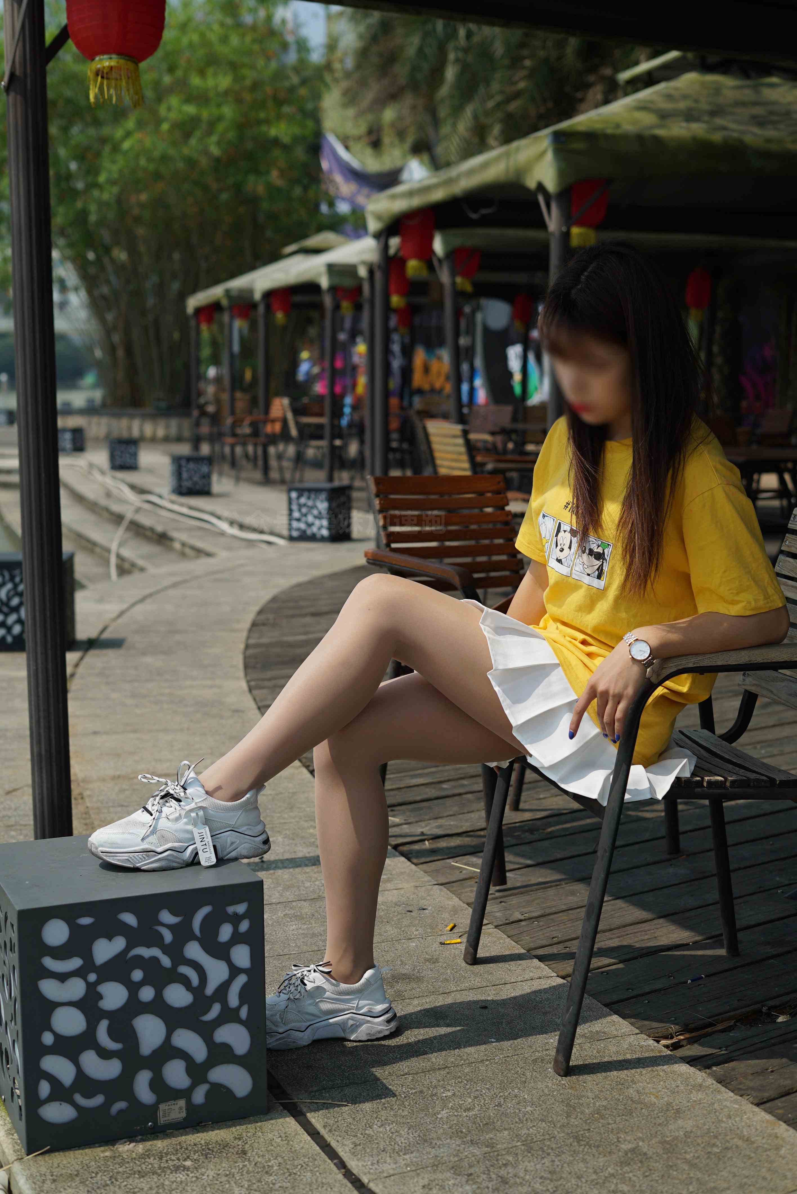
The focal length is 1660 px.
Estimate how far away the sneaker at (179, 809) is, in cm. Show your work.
Edge pixels: (87, 842), (265, 828)
Actual size parallel to the image plane ~ 27.4 cm
Size in pixels = sqrt((265 - 87)**2 + (842 - 828)**2) = 179 px
Depth = focal length * actual size / size in pixels = 1660 * 27.4 / 179 = 254.1 cm
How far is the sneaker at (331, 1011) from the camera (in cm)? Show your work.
Edge pixels: (265, 1013), (390, 1001)
Actual size parallel to the image plane ~ 19.6 cm
Size in pixels = sqrt((390 - 265)**2 + (1013 - 1001)**2) = 126 px
Depth = focal length * actual size / size in pixels = 1660 * 19.6 / 126 = 258.2 cm
